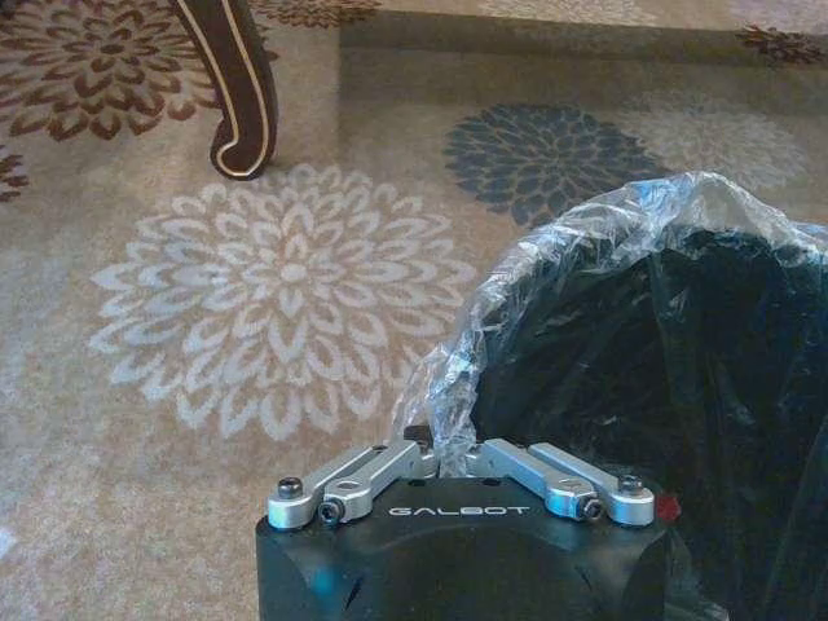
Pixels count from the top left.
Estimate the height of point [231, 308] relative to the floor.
0 mm

